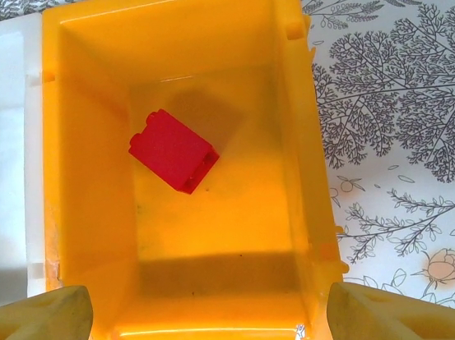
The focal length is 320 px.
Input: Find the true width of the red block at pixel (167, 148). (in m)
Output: 0.03m
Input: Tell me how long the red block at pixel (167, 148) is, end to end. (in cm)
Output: 5cm
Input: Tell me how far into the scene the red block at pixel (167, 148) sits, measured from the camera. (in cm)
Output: 18cm
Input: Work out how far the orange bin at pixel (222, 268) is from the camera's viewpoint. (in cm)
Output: 20cm
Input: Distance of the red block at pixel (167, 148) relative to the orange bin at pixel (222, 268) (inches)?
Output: 3in
